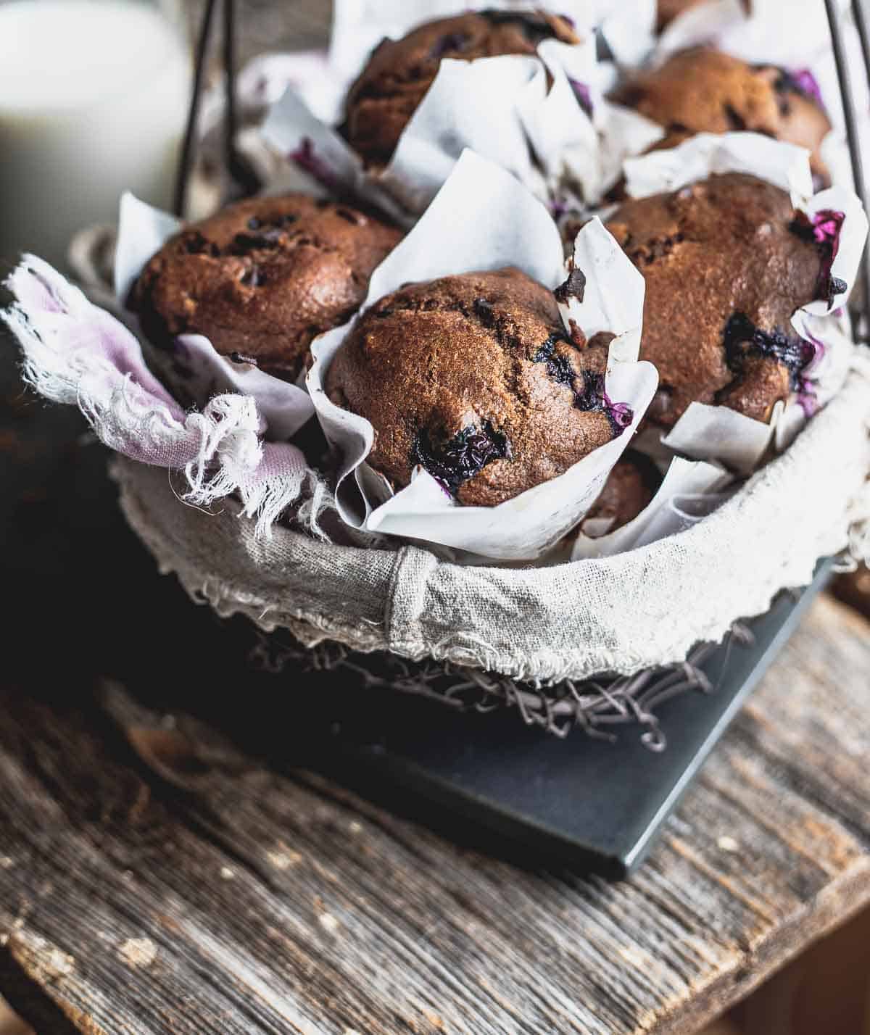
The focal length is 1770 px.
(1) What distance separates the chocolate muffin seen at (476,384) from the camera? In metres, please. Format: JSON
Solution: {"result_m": 0.422}
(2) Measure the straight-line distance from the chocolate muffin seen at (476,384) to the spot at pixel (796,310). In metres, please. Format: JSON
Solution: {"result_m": 0.086}
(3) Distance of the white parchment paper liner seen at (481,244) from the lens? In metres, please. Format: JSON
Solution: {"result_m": 0.461}
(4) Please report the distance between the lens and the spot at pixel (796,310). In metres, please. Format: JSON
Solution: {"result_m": 0.445}
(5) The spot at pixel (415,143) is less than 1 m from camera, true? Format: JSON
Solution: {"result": true}
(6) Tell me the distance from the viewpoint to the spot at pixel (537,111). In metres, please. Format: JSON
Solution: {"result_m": 0.475}
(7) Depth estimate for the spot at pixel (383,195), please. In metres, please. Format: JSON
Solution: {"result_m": 0.498}
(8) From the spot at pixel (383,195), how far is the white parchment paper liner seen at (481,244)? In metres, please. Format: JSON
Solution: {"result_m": 0.049}
